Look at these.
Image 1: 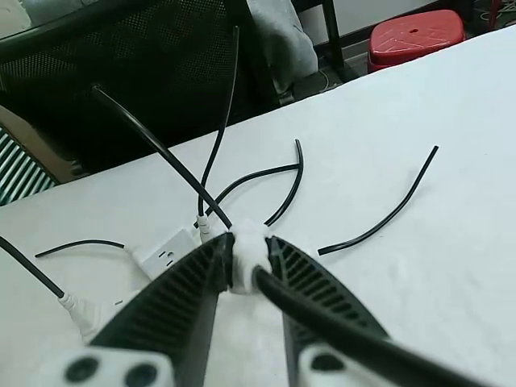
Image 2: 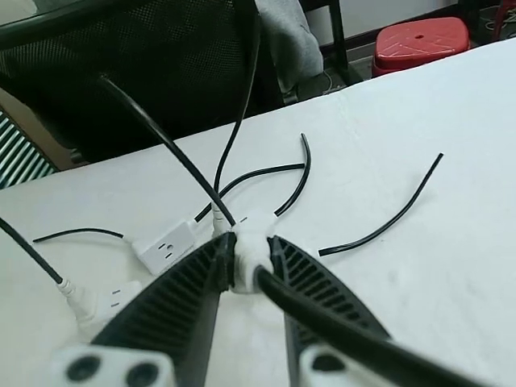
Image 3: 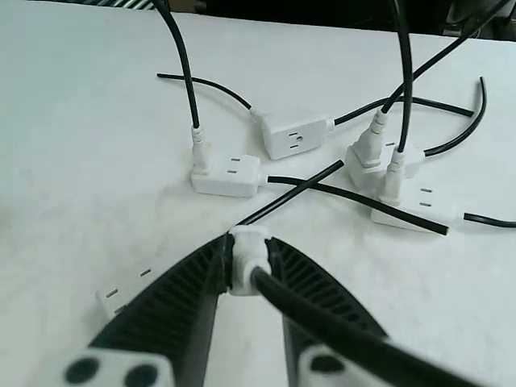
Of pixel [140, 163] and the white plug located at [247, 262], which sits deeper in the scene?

pixel [140, 163]

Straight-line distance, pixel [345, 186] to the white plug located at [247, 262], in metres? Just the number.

0.172

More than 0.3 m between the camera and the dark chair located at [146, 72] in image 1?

Yes

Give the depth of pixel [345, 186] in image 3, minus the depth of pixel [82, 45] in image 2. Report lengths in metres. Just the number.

-0.200

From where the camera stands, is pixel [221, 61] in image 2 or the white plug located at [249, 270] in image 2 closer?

white plug located at [249, 270] in image 2

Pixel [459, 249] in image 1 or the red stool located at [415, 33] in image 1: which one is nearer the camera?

pixel [459, 249] in image 1

